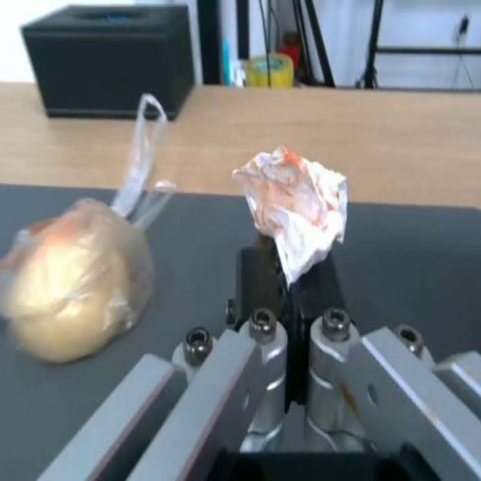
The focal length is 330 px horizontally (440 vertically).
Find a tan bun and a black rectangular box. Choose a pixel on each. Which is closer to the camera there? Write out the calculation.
Tan bun: pixel (69, 286), depth ~ 19.5 cm
Black rectangular box: pixel (109, 60), depth ~ 42.6 cm
Compare the depths: 19.5 < 42.6
Closer to the camera: tan bun
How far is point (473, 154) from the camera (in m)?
0.38
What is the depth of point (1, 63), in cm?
58.3
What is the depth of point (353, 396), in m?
0.09
